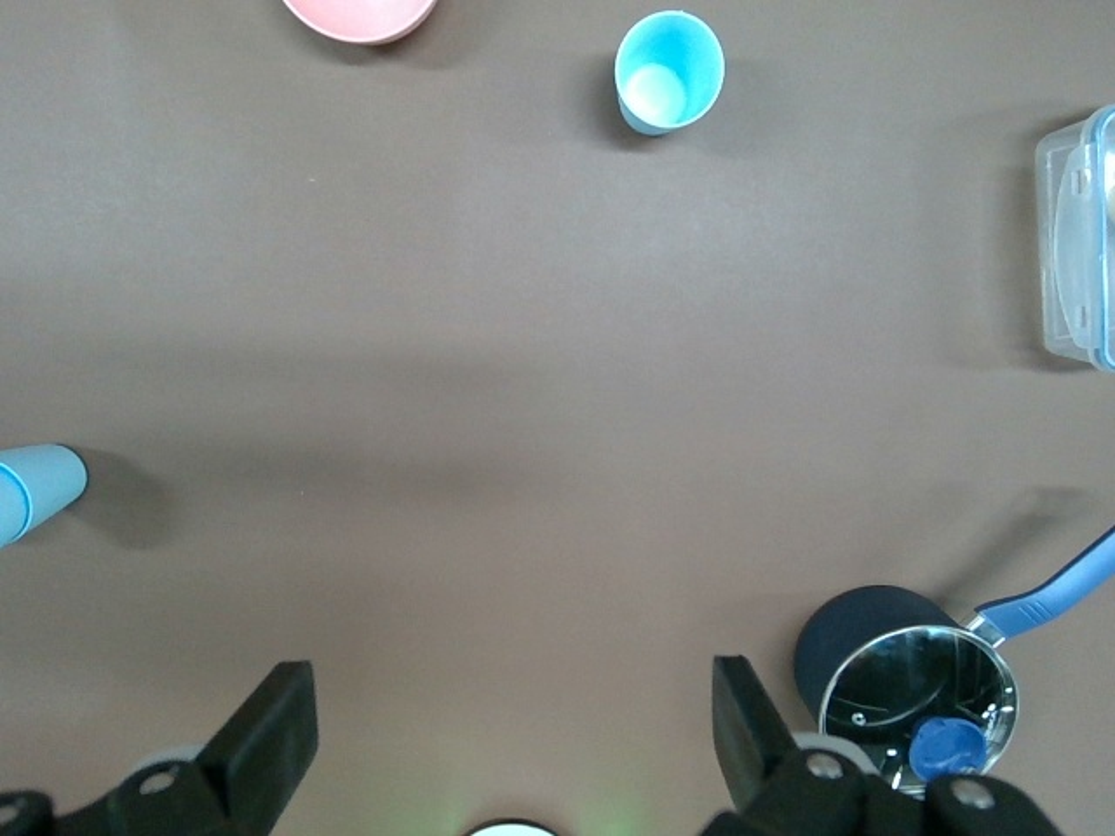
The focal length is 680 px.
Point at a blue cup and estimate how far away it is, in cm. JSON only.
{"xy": [671, 56], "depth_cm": 50.5}
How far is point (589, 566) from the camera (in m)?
0.635
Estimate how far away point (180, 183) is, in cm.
56.2
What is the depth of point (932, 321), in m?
0.586
